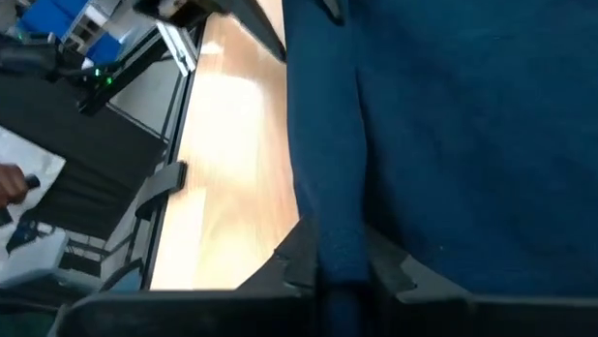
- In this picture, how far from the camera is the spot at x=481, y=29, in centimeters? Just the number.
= 16.3
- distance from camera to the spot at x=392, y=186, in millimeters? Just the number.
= 137
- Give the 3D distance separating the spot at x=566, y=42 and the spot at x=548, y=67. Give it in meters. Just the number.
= 0.014
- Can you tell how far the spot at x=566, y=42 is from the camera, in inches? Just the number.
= 5.4
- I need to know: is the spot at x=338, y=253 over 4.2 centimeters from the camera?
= yes
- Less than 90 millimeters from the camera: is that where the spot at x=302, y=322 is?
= yes
